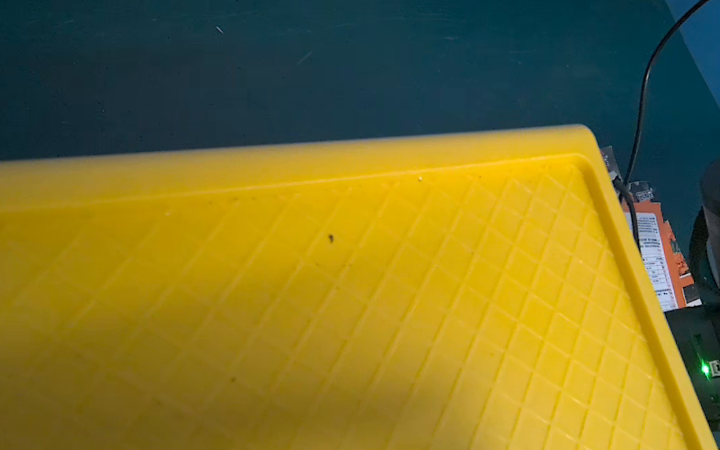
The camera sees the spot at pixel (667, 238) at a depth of 41.4 cm.
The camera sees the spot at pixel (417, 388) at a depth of 11.6 cm.
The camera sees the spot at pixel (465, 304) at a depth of 12.8 cm.
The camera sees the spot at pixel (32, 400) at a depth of 9.9 cm.
